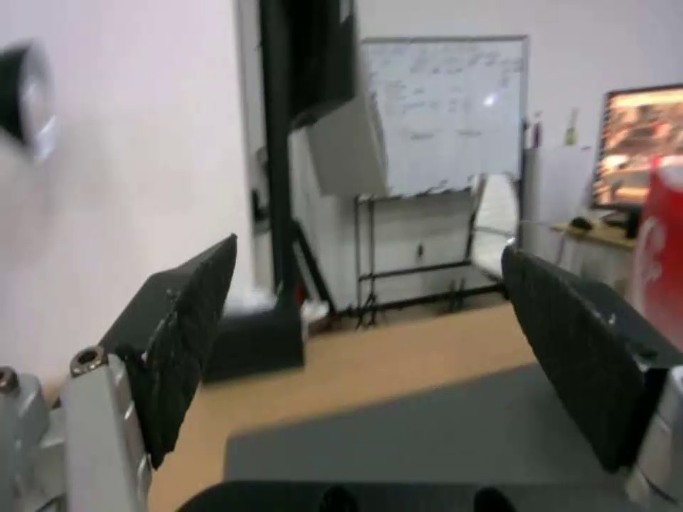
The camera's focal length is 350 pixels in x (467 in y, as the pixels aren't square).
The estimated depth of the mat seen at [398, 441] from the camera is 51.6 centimetres.
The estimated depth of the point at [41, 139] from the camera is 52.8 centimetres.
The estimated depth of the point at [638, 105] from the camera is 139.4 centimetres.
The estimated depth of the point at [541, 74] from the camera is 333.8 centimetres.
